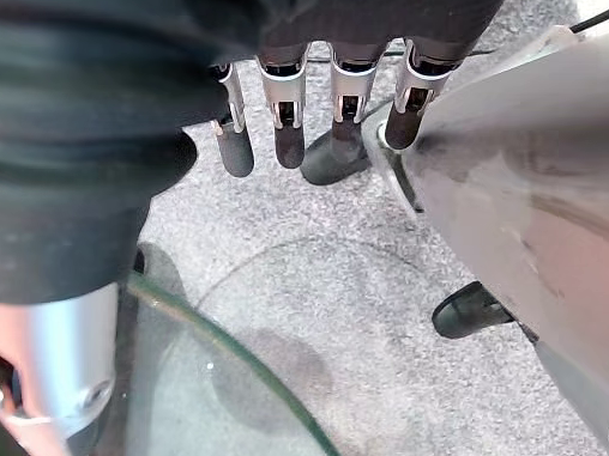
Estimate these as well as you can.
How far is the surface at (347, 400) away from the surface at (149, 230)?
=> about 45.9cm
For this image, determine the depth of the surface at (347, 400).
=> about 67.8cm
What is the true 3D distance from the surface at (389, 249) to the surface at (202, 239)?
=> about 30.3cm
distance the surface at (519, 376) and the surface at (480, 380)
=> about 6.3cm
